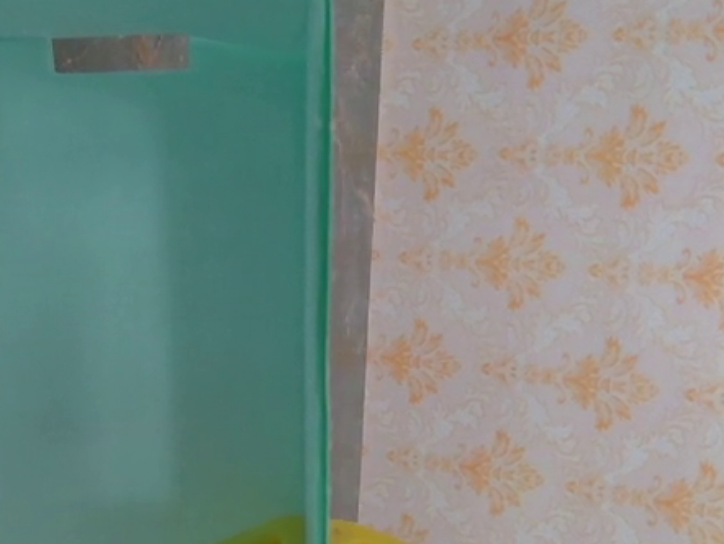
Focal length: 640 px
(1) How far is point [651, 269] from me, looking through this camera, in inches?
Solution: roughly 15.9 in
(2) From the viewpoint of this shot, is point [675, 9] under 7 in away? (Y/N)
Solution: N
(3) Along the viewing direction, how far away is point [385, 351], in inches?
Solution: roughly 18.0 in
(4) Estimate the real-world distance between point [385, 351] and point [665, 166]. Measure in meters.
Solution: roughly 0.213 m
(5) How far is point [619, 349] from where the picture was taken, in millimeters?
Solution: roughly 412 mm
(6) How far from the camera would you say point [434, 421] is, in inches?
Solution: roughly 17.7 in
